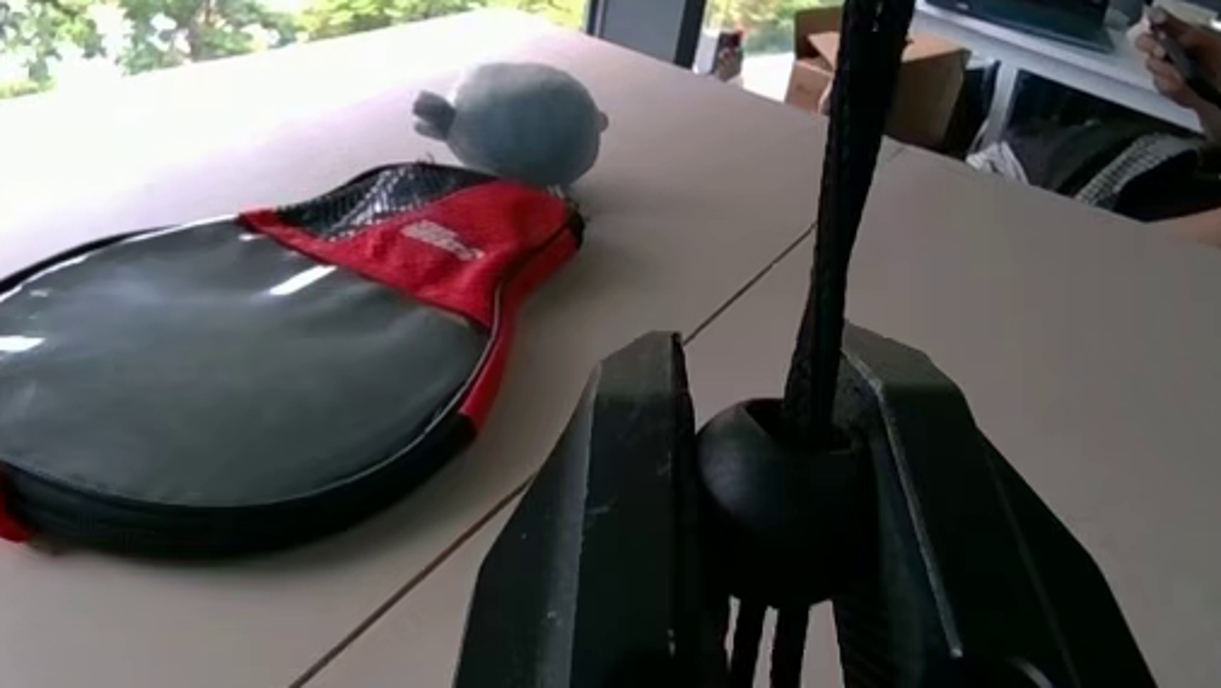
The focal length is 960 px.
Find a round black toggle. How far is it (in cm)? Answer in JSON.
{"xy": [792, 529], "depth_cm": 7.4}
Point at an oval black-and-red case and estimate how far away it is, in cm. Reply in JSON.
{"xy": [240, 385], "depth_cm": 30.4}
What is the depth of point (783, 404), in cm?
8.4
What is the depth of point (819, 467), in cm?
7.6
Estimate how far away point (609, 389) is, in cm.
8.3
